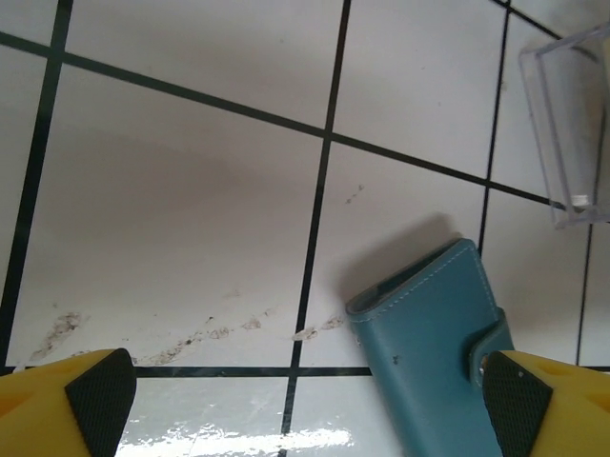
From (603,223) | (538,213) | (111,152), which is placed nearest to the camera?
(111,152)

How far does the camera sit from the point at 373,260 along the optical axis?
0.561 feet

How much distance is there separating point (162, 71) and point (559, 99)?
224 millimetres

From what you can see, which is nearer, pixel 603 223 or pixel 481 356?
pixel 481 356

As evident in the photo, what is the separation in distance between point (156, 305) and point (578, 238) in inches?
9.89

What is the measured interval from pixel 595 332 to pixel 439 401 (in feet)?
0.526

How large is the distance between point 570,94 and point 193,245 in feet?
0.786

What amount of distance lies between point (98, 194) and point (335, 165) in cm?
9.1

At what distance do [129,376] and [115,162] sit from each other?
0.232 ft

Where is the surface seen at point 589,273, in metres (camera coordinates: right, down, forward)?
(0.187, 0.028, 0.243)

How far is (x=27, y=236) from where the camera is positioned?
11.6 centimetres

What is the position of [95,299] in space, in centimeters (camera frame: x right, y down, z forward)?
(-6.9, 2.3, 12.4)

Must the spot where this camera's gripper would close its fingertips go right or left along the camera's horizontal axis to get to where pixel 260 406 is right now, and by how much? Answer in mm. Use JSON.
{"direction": "left", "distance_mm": 18}

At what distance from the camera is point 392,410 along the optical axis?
0.159m

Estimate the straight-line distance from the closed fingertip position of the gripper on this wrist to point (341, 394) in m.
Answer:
0.082

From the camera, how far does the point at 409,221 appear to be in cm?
17.9

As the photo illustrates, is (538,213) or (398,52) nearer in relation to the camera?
(398,52)

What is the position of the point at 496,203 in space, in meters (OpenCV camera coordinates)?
(0.105, -0.015, 0.205)

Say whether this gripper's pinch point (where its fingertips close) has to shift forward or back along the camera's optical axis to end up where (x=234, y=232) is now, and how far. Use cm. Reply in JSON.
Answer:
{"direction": "forward", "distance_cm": 5.0}

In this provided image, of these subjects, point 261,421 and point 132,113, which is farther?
point 261,421

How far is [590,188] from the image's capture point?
24.0 cm

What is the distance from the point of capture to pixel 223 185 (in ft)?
0.464

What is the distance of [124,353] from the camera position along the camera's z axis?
0.091 metres

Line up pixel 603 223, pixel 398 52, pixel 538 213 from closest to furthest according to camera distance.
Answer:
pixel 398 52, pixel 538 213, pixel 603 223

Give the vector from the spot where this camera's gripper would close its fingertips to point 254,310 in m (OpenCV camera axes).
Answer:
(-0.021, -0.003, 0.054)

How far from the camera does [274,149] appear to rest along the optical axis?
15.0 centimetres

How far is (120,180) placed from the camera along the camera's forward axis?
0.416 ft
